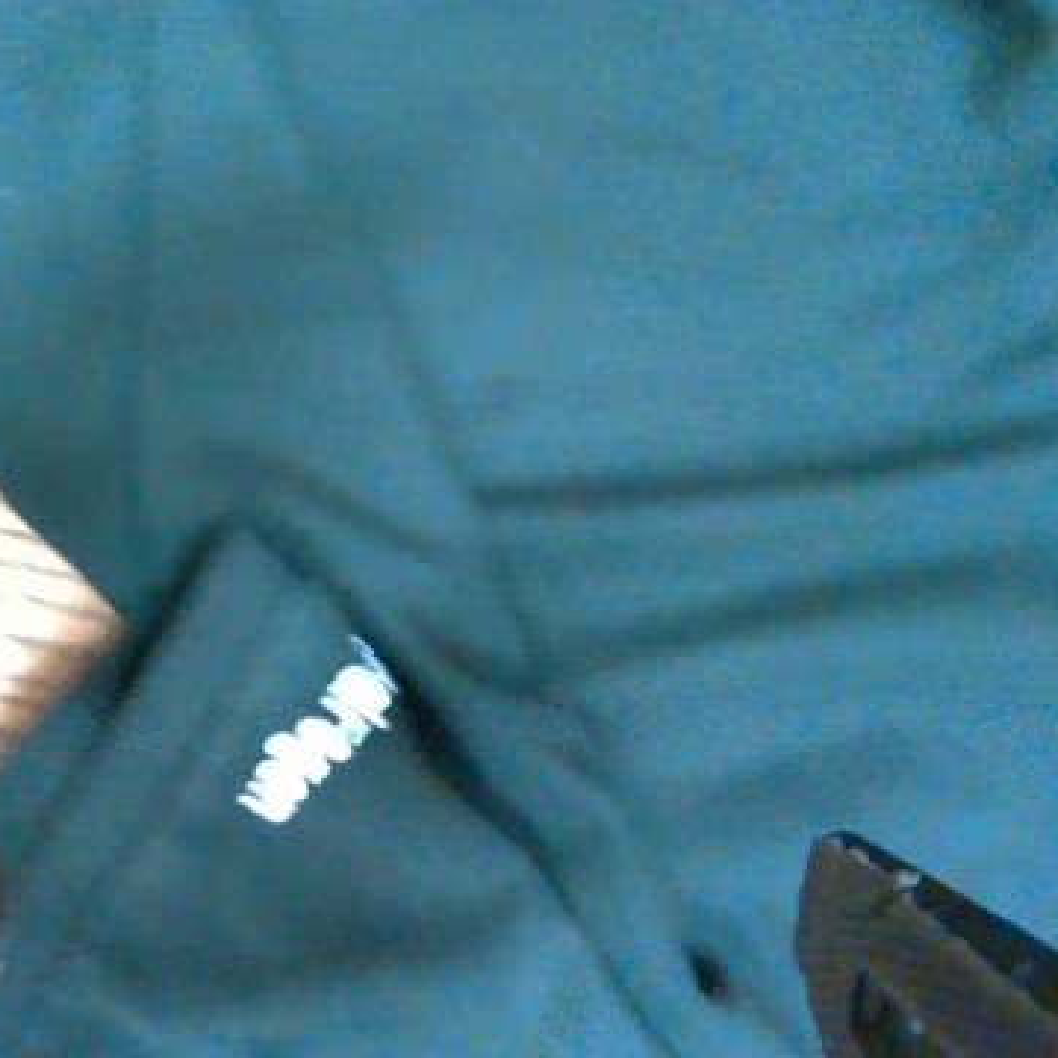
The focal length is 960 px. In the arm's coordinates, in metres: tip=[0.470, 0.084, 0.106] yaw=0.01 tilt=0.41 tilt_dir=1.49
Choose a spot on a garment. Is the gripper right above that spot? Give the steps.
Garment: at (702, 361)
Spot straight below the gripper: (376, 665)
Offset right in the image ≈ 0.070 m
Offset up in the image ≈ 0.066 m
Image right, in the arm's axes = (cos(yaw), sin(yaw)) = (cos(0.01), sin(0.01)) = (1.000, 0.010)
Image up, in the arm's axes = (-sin(yaw), cos(yaw)) = (-0.010, 1.000)
Move = offset right × image right + offset up × image up = 0.070 × (1.000, 0.010) + 0.066 × (-0.010, 1.000) = (0.069, 0.067) m
Target = tip + move = (0.470, 0.084) + (0.069, 0.067) = (0.539, 0.151) m
Length of the move = √(0.069² + 0.067²) = 0.096 m
Lined up (within 0.02 m)? 0.096 ≥ 0.02, so no
